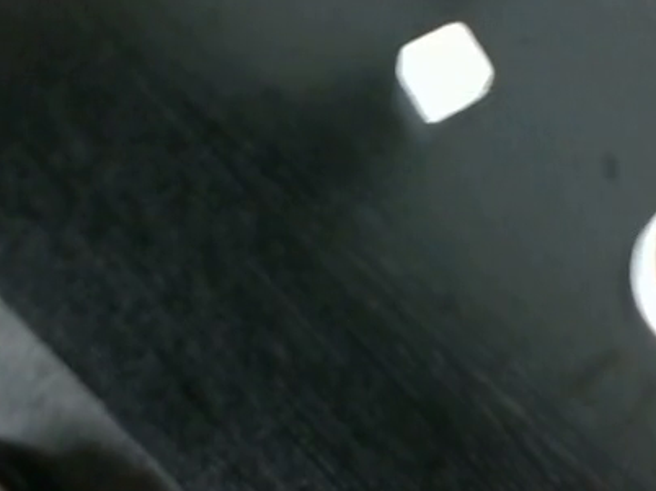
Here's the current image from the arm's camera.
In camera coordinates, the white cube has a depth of 49.8 centimetres.
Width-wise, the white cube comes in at 4.3 centimetres.
